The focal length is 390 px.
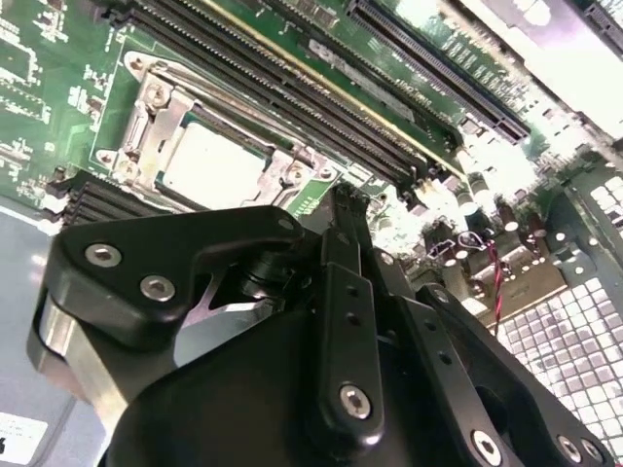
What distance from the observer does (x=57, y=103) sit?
0.172 metres

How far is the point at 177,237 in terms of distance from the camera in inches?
3.48

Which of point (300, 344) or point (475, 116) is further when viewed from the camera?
point (475, 116)

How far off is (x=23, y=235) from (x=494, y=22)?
0.240 meters

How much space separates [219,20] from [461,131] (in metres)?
0.109

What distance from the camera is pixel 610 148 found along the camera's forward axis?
9.2 cm

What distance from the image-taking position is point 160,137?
6.80 inches

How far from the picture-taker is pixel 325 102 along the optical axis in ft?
0.521

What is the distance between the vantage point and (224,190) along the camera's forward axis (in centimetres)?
19.1

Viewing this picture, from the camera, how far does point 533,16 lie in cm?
7.4

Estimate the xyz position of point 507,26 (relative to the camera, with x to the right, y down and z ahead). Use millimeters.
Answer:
(39, -41, 76)

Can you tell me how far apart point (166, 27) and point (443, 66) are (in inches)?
4.06

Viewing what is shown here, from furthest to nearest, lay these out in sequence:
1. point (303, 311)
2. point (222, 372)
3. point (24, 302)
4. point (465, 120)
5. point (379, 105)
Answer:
1. point (24, 302)
2. point (465, 120)
3. point (379, 105)
4. point (303, 311)
5. point (222, 372)

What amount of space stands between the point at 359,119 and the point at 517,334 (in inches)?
5.28

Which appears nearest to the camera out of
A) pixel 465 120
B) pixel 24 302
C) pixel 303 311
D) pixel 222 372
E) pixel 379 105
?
pixel 222 372

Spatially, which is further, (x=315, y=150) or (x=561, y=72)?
(x=315, y=150)

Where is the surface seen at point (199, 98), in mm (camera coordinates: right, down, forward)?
(-47, -56, 162)

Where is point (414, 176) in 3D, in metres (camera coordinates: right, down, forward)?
(0.048, -0.025, 0.177)

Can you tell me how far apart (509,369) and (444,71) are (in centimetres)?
10.4

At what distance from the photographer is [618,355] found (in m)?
0.158

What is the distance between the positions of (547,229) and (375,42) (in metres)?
0.131

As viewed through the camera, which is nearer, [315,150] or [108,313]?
[108,313]

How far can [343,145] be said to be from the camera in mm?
171
